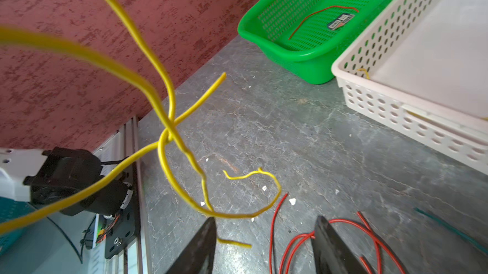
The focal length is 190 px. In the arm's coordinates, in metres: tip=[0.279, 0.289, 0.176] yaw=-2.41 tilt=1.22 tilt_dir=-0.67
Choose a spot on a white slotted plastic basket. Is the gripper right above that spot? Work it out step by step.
White slotted plastic basket: pixel (450, 71)
Spot straight below the gripper: (323, 267)
Gap right in the picture: about 0.215 m
Gap up in the picture: about 0.195 m
Picture right, in the arm's axes = (cos(yaw), sin(yaw)) = (cos(-2.41), sin(-2.41)) = (-0.744, -0.668)
Picture up, in the arm's axes = (-sin(yaw), cos(yaw)) = (0.668, -0.744)
Move = gap right * picture right + gap up * picture up = 0.215 * (-0.744, -0.668) + 0.195 * (0.668, -0.744) = (-0.030, -0.289) m
Target = tip + move = (0.279, 0.289) + (-0.030, -0.289) = (0.249, 0.000) m
Length of the move = sqrt((-0.030)^2 + (-0.289)^2) = 0.291 m
Lined up (within 0.02 m)? 0.291 >= 0.02, so no
